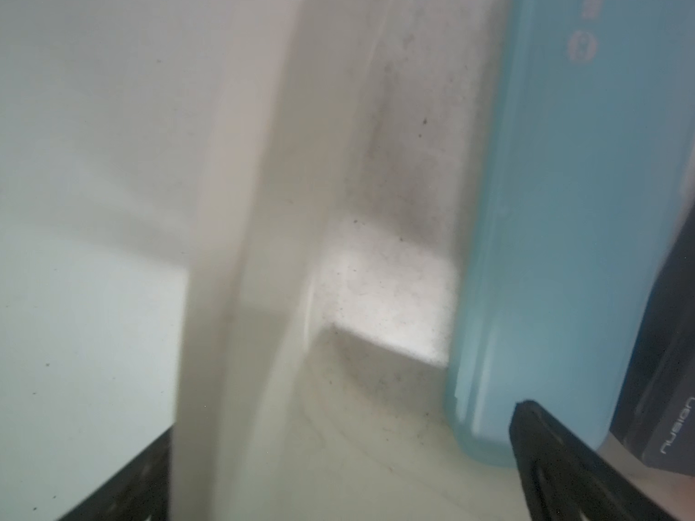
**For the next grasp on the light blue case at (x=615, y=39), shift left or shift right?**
right

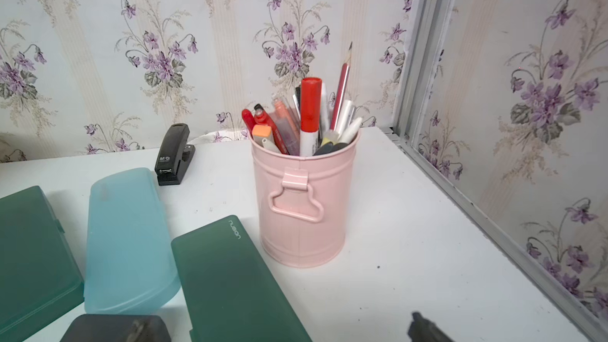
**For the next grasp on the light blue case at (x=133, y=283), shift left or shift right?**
left

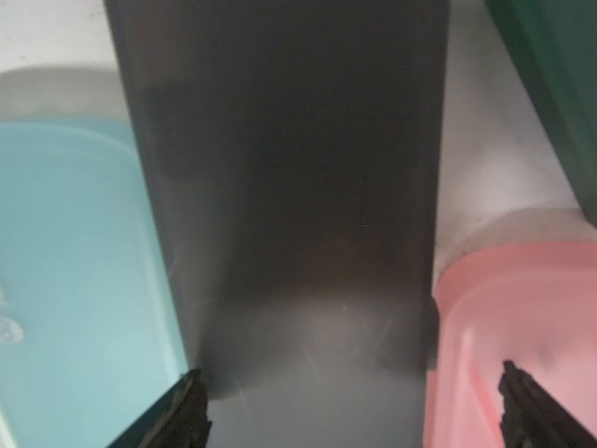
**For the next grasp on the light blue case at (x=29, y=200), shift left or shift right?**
left

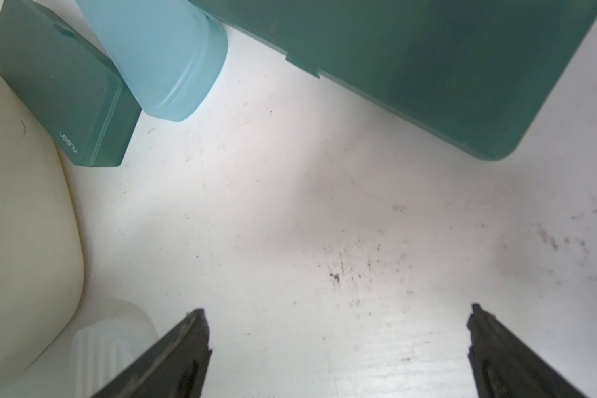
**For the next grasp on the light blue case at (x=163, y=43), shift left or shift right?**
left

